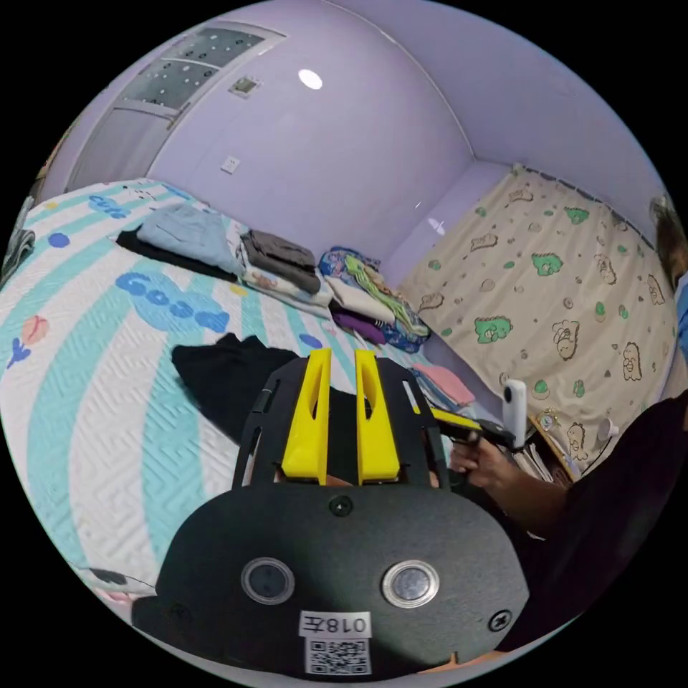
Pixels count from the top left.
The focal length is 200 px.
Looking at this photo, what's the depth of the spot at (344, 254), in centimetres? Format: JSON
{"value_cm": 188.6}
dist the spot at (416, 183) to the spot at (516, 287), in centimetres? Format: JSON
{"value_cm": 161.6}
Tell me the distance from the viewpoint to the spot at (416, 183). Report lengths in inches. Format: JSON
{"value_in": 69.0}
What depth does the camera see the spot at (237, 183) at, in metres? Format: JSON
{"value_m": 1.176}
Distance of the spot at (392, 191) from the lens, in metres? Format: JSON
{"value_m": 1.754}
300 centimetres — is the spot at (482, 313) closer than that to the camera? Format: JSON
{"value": true}
